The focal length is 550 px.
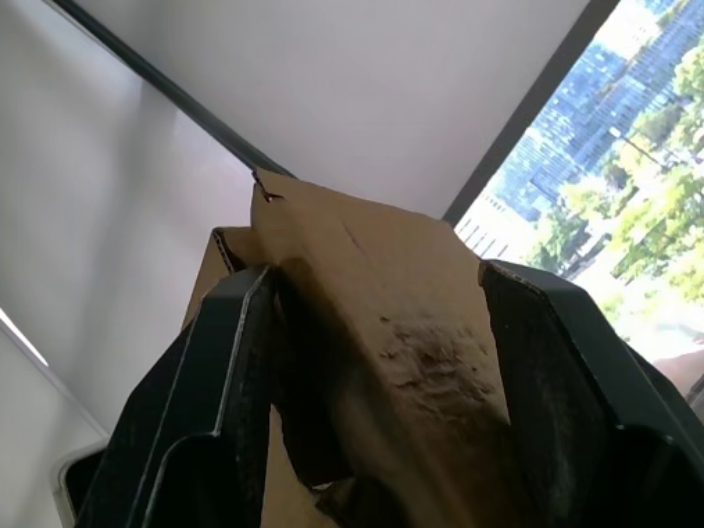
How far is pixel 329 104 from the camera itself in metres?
0.743

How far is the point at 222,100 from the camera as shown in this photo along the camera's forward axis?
0.858 m

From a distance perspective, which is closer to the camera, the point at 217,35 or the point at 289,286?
the point at 289,286

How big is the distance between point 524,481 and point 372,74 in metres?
0.654

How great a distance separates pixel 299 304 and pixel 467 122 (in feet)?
1.873

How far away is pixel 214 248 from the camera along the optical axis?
114 mm

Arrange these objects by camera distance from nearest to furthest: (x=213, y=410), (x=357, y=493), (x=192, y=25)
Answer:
(x=213, y=410)
(x=357, y=493)
(x=192, y=25)

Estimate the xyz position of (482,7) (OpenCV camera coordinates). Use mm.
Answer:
(135, -264, 554)

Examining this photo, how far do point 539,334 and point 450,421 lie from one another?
0.019 meters

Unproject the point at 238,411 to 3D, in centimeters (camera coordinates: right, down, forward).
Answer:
(-1.4, 1.8, 6.6)

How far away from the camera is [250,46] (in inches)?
30.53

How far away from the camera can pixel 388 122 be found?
696 mm

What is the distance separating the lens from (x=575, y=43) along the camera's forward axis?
0.511 meters

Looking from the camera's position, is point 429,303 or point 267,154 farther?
point 267,154

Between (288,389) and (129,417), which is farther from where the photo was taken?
(288,389)

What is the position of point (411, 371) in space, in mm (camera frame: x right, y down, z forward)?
(9, 17, 87)

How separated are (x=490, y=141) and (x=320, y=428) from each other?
56.9cm

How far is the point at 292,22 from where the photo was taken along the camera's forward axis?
716 millimetres

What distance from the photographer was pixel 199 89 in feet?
2.885

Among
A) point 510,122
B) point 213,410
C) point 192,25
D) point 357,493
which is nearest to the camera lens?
point 213,410

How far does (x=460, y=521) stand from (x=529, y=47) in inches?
22.01

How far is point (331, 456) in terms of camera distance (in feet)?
0.311
